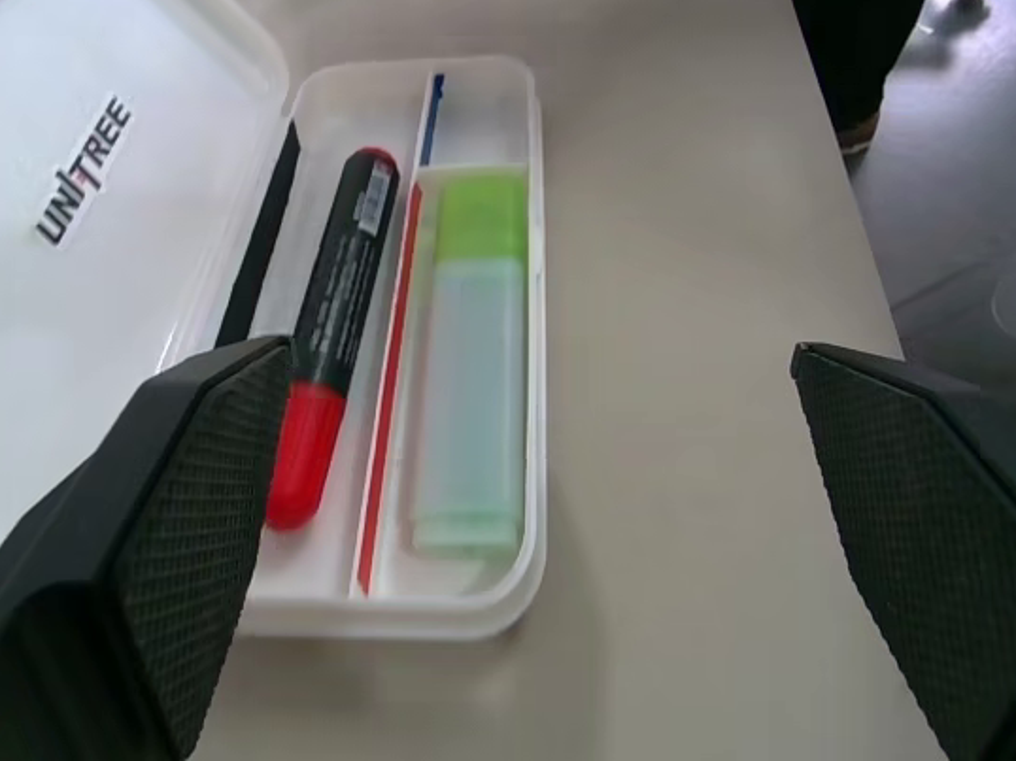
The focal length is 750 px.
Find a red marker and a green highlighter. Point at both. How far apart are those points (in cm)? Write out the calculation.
Red marker: at (331, 321), depth ~ 19.3 cm
Green highlighter: at (469, 488), depth ~ 16.9 cm
Difference across the image ~ 5.2 cm
Depth difference = 19.3 - 16.9 = 2.4 cm
Distance = sqrt(difference across the image**2 + depth difference**2) = sqrt(5.2**2 + 2.4**2) = 5.7 cm
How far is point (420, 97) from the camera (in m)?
0.274
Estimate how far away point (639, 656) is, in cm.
15.1
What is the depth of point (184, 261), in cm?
20.8
